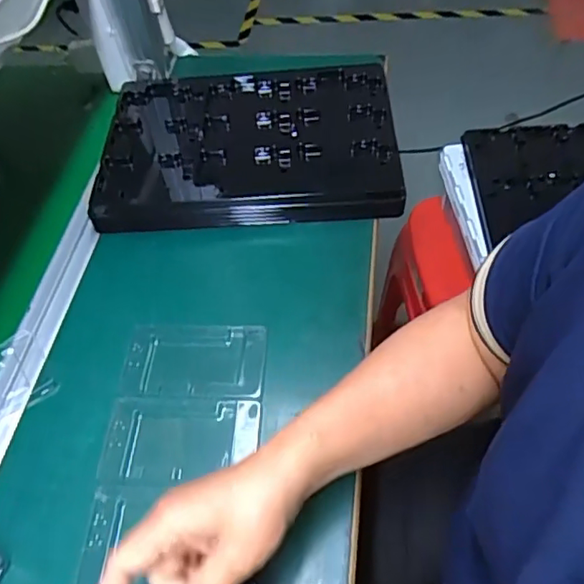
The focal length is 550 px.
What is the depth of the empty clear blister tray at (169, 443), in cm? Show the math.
Endpoints: (104, 443), (258, 443)
Real span ≈ 12.8 cm
Apparent span = 258 - 104 = 154 px
Depth = focal length × real span / apparent span = 550 × 12.8 / 154 = 45.7 cm
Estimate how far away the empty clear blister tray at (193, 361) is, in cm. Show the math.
Endpoints: (124, 361), (265, 361)
Real span ≈ 12.7 cm
Apparent span = 265 - 124 = 141 px
Depth = focal length × real span / apparent span = 550 × 12.7 / 141 = 49.5 cm
